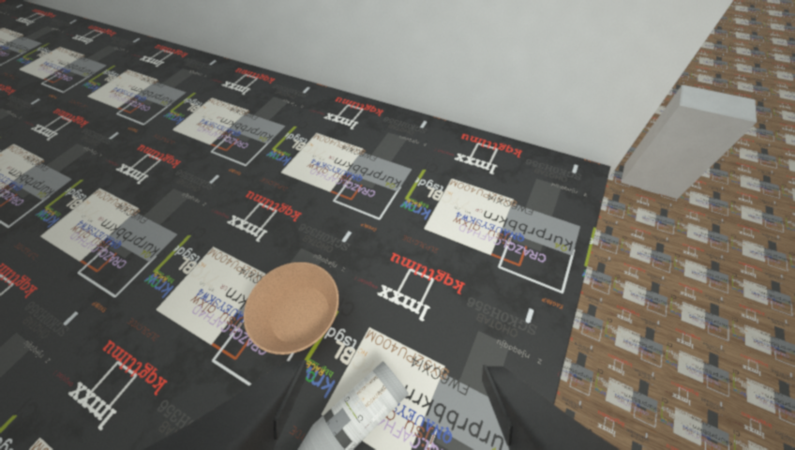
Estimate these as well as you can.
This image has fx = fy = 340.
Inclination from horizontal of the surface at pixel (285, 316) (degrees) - 0 degrees
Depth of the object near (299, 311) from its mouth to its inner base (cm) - 3 cm
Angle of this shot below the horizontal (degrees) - 56 degrees
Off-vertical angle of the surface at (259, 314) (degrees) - 28 degrees
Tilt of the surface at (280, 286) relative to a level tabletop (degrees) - 62 degrees
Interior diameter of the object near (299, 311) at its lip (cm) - 11 cm
